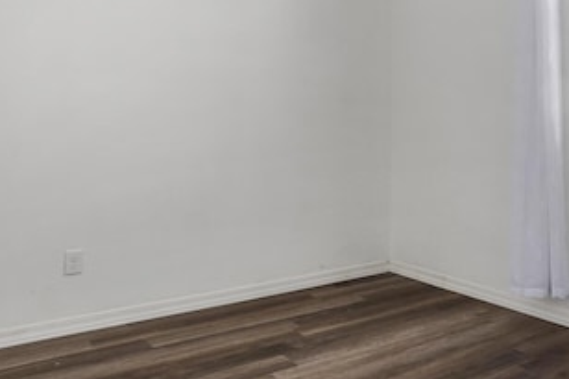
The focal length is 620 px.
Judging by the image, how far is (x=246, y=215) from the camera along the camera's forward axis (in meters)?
3.74

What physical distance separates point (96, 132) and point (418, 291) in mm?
2006

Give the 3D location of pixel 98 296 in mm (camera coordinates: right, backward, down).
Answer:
(-882, -3376, 511)

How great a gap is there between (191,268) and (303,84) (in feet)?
4.14

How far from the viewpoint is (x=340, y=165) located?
4047 millimetres

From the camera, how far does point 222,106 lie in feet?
11.9

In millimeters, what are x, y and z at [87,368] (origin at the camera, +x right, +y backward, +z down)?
(-776, -2848, 719)

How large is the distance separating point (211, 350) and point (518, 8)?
2.23 m

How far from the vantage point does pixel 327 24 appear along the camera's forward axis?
3.91m

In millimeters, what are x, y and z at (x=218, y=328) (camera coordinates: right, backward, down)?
(-300, -3287, 674)

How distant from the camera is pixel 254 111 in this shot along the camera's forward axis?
12.2 ft

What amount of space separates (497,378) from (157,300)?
1846mm

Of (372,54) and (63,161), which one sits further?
(372,54)

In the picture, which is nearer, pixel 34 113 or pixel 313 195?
pixel 34 113

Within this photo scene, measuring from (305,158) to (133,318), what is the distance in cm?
130

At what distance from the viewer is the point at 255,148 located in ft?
12.3

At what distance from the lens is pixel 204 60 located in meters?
3.54

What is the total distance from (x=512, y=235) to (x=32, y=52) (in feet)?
8.15

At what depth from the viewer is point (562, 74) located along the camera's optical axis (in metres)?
2.89

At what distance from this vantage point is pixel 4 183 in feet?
10.2
